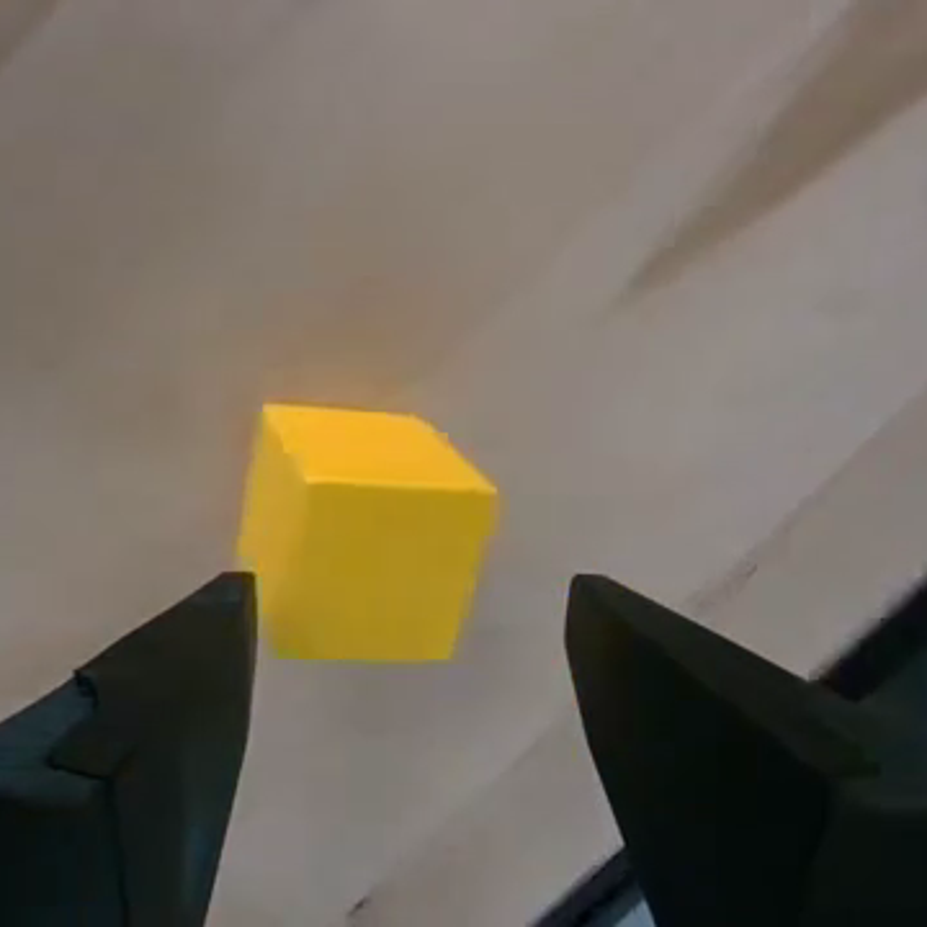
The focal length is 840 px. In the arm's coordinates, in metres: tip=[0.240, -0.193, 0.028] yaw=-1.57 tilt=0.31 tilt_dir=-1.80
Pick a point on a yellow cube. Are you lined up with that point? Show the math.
Yellow cube: at (372, 500)
Spot straight below the gripper: (417, 602)
Error right in the image ≈ -0.006 m
Error up in the image ≈ 0.016 m
Image right, in the arm's axes = (cos(yaw), sin(yaw)) = (cos(-1.57), sin(-1.57)) = (0.001, -1.000)
Image up, in the arm's axes = (-sin(yaw), cos(yaw)) = (1.000, 0.001)
Move = error right × image right + error up × image up = -0.006 × (0.001, -1.000) + 0.016 × (1.000, 0.001) = (0.016, 0.006) m
Target = tip + move = (0.240, -0.193) + (0.016, 0.006) = (0.256, -0.187) m
Length of the move = √(0.016² + 0.006²) = 0.017 m
Lined up (within 0.02 m)? 0.017 < 0.02, so yes
